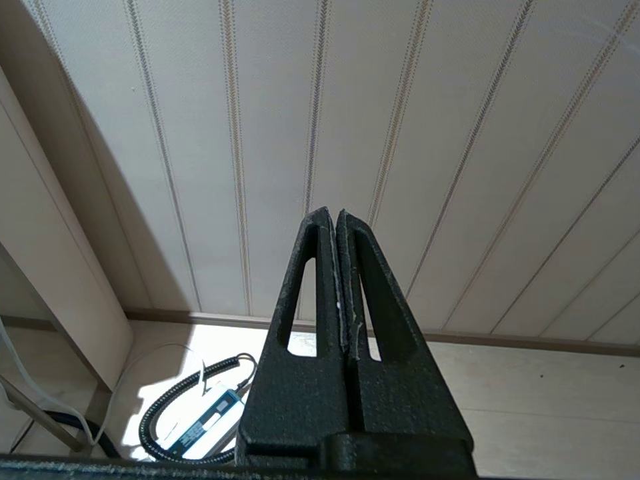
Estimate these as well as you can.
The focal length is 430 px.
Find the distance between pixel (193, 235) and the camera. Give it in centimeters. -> Somewhere near 69.6 centimeters.
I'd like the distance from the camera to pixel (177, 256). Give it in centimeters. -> Its depth is about 74.2 centimeters.
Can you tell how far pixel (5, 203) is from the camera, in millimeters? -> Its depth is about 487 millimeters.
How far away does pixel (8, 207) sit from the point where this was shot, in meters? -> Close to 0.492 meters.
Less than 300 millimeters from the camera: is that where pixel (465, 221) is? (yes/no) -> No.
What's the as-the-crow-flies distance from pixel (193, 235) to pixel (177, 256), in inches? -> Looks like 2.9 inches.
